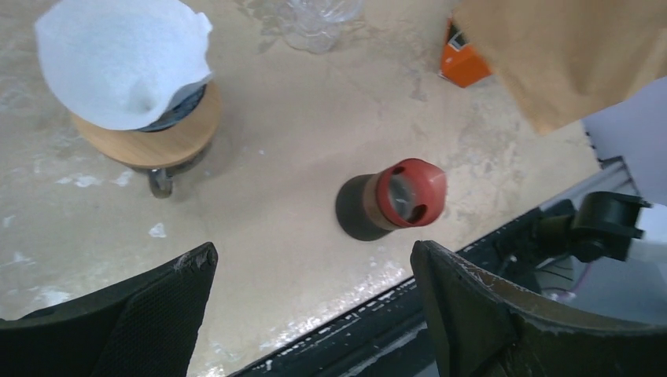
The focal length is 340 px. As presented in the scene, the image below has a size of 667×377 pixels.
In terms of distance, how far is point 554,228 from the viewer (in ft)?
1.68

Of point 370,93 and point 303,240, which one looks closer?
point 303,240

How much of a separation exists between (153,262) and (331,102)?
0.995ft

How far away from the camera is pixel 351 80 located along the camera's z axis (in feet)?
1.64

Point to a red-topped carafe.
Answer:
(394, 200)

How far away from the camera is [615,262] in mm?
619

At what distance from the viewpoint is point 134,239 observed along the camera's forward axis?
366 millimetres

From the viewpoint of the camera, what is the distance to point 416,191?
0.40m

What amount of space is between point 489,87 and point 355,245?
1.255 ft

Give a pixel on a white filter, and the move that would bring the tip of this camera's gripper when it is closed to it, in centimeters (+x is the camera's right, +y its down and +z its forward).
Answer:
(127,59), offset (-14.2, -11.9, 8.9)

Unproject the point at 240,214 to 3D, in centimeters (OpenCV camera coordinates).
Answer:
(-11.9, 2.8, 41.0)

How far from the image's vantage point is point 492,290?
0.311 ft

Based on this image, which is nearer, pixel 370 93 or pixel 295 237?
pixel 295 237

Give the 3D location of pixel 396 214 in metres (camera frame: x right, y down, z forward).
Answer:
(0.058, 0.023, 0.342)

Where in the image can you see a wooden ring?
[150,141]

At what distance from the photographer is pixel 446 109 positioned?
1.812ft

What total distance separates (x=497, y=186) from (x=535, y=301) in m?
0.52

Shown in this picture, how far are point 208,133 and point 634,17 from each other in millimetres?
308

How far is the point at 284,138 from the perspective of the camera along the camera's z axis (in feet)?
1.47

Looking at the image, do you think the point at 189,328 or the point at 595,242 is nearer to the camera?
the point at 189,328
